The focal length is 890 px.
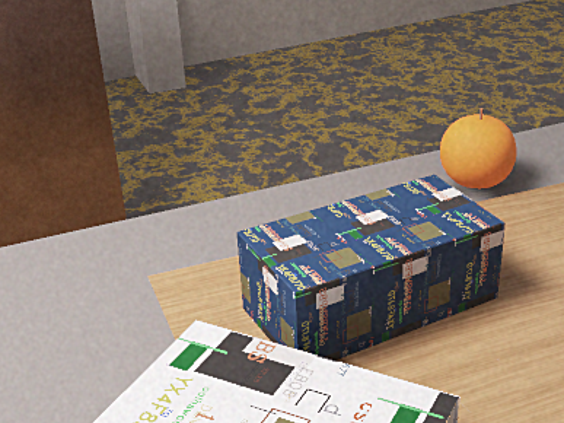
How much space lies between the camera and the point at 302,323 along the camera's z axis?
568 mm

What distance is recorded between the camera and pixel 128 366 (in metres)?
0.605

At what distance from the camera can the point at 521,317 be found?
629mm

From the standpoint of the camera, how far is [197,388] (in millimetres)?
530

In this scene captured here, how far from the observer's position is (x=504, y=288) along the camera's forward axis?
0.662 meters

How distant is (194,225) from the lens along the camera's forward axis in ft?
2.504

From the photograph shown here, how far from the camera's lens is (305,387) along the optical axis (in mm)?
526

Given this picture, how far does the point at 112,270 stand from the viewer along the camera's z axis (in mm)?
708

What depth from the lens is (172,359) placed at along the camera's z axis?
1.822 feet
